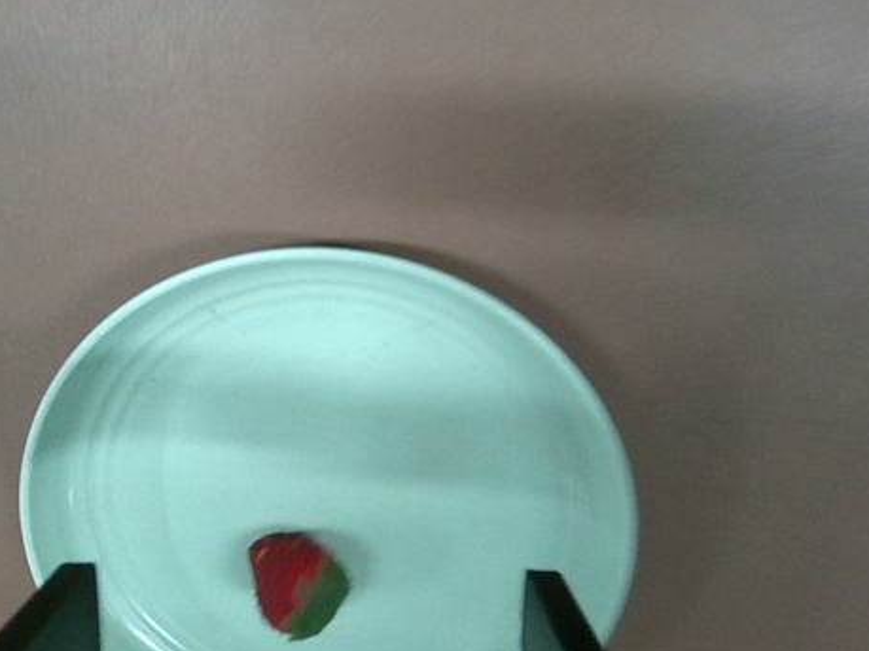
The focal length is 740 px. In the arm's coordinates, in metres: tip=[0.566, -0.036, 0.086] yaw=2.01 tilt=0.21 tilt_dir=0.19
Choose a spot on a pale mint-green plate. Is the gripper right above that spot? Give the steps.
Pale mint-green plate: pixel (315, 387)
Going straight down, the gripper lands at: (341, 444)
Offset right in the image ≈ -0.008 m
Offset up in the image ≈ 0.021 m
Image right, in the arm's axes = (cos(yaw), sin(yaw)) = (cos(2.01), sin(2.01)) = (-0.425, 0.905)
Image up, in the arm's axes = (-sin(yaw), cos(yaw)) = (-0.905, -0.425)
Move = offset right × image right + offset up × image up = -0.008 × (-0.425, 0.905) + 0.021 × (-0.905, -0.425) = (-0.016, -0.016) m
Target = tip + move = (0.566, -0.036) + (-0.016, -0.016) = (0.550, -0.052) m
Length of the move = √((-0.016)² + (-0.016)²) = 0.023 m
Lined up (within 0.02 m)? 0.023 ≥ 0.02, so no
